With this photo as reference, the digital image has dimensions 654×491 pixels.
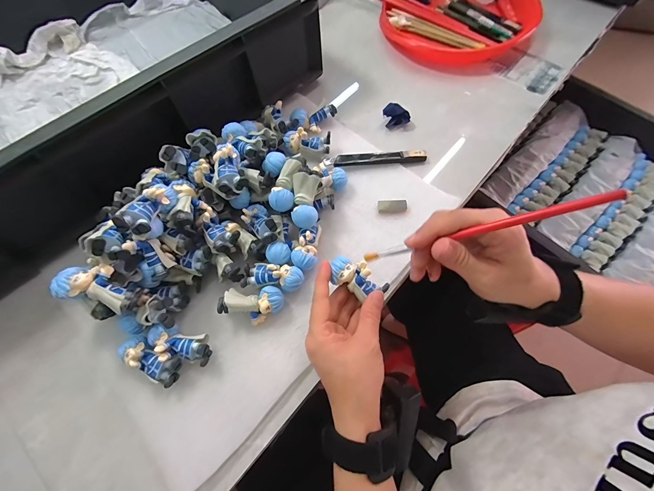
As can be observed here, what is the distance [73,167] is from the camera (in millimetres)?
303

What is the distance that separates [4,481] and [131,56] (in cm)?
57.2

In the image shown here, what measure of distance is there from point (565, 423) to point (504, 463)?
56 mm

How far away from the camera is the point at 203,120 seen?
37.0cm

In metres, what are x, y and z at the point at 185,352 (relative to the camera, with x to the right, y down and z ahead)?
(-0.135, 0.102, 0.284)

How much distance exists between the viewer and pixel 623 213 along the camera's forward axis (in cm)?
54.8

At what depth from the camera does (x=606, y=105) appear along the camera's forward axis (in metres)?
0.619

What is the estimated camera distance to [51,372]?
0.302m

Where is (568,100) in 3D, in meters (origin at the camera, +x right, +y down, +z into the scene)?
(0.529, -0.317, 0.653)

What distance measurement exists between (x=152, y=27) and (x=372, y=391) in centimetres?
67.7

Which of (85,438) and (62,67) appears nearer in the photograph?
(85,438)

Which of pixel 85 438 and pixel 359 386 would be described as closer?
pixel 359 386

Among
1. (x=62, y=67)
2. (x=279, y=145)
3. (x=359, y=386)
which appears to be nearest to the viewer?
(x=359, y=386)

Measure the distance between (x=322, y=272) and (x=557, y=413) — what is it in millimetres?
220

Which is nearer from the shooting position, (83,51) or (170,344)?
(170,344)

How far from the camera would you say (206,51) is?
320mm

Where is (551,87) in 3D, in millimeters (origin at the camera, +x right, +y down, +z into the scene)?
(330, -232, 438)

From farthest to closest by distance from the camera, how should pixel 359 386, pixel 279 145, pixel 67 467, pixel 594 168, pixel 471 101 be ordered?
pixel 594 168 > pixel 471 101 > pixel 279 145 > pixel 67 467 > pixel 359 386

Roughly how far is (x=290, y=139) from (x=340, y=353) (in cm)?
27.2

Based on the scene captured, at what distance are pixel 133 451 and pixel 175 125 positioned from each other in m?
0.338

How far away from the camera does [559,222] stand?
0.535 meters

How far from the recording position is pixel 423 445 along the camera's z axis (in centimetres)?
39.9

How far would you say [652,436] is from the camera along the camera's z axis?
0.601 feet
